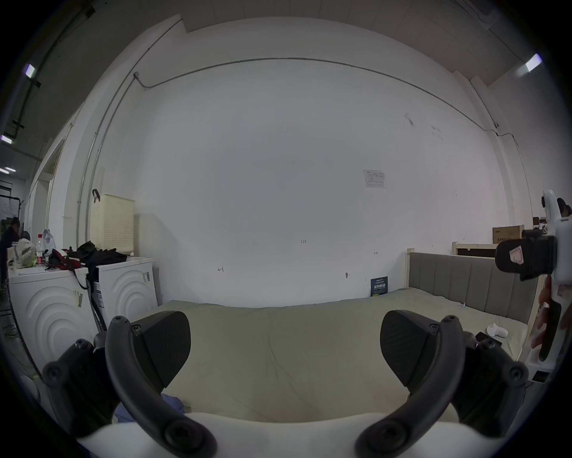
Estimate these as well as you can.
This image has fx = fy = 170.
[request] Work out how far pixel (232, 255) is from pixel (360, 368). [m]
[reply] 1.096m.
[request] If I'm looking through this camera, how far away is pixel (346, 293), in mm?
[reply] 1245mm.
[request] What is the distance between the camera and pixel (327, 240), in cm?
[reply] 127.2cm.
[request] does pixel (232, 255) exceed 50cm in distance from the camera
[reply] Yep.
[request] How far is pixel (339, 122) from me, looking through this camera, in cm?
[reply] 135.0cm.
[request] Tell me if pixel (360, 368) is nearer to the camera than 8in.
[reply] Nope.
